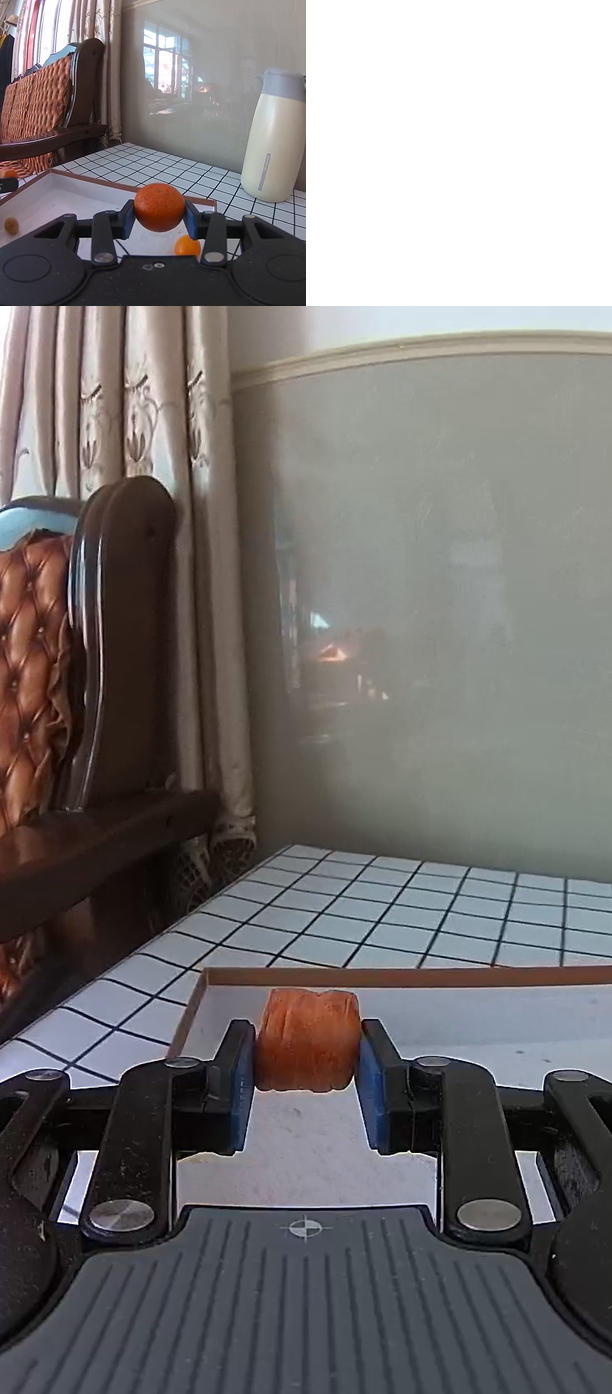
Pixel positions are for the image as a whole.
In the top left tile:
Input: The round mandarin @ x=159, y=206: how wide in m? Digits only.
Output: 0.034
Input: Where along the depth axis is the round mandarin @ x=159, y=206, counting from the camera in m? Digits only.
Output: 0.121
